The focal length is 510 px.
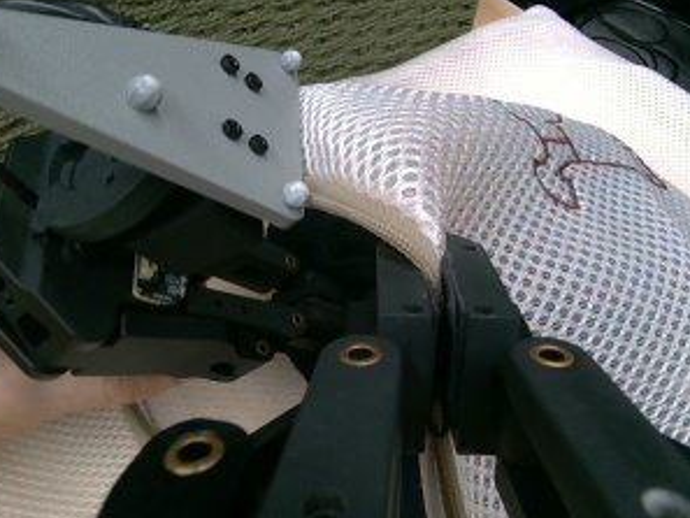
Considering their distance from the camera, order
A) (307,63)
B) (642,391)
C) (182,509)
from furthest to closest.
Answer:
1. (307,63)
2. (642,391)
3. (182,509)

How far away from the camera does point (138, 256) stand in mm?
135

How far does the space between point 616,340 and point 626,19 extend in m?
1.797

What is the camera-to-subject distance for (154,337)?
131mm

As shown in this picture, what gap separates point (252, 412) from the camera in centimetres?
23.0

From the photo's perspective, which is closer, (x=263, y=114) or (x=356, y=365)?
(x=356, y=365)

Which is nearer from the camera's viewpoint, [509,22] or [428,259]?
[428,259]

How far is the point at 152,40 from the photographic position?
0.345ft

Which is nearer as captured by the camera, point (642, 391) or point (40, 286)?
point (40, 286)

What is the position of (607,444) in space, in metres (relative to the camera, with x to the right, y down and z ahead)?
(0.029, 0.020, 0.053)

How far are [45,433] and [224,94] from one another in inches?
7.25

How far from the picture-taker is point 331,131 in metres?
0.120

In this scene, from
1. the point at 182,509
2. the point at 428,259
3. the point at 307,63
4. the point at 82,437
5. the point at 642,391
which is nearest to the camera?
the point at 182,509

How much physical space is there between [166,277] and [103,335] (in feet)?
0.073

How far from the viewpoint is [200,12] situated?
25.2cm

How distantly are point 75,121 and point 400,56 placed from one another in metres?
0.311

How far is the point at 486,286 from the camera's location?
0.086 m

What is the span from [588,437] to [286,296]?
0.389 feet

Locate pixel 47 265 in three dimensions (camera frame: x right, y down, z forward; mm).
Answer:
(-67, 2, 120)

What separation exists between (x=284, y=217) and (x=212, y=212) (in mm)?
17

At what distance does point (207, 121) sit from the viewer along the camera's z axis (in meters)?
0.111

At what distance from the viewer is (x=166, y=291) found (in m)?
0.138

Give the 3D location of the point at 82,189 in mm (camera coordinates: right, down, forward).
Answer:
(-60, -16, 119)
